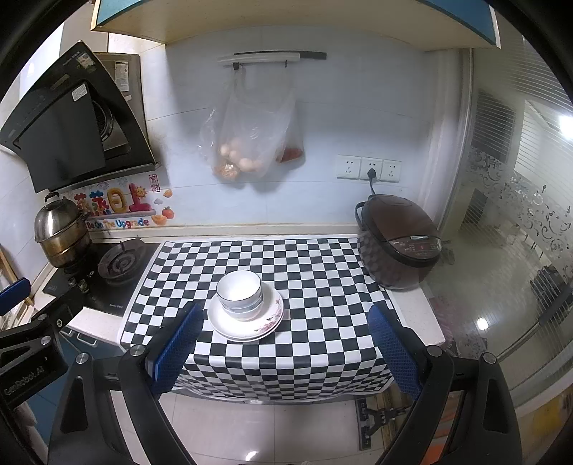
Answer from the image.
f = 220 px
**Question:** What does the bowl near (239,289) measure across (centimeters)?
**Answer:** approx. 10.7 cm

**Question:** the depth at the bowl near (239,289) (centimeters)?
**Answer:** approx. 51.0 cm

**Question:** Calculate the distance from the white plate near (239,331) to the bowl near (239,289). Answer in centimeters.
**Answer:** approx. 11.3 cm

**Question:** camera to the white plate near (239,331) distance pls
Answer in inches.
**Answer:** approx. 20.4 in

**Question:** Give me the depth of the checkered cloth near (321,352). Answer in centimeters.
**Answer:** approx. 50.7 cm

